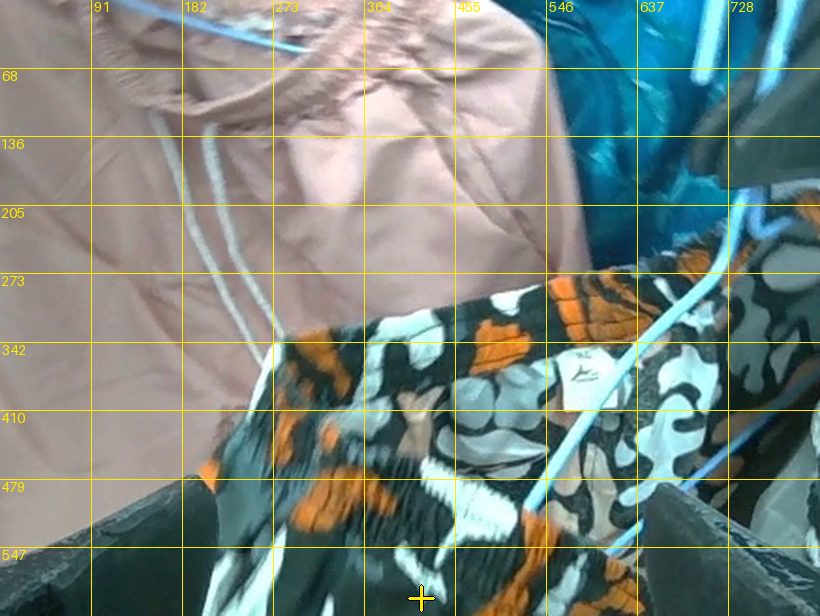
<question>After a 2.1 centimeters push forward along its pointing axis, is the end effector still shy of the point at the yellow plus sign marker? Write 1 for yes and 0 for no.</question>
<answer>0</answer>
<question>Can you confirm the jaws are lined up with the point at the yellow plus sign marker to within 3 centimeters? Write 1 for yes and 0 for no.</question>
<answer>0</answer>
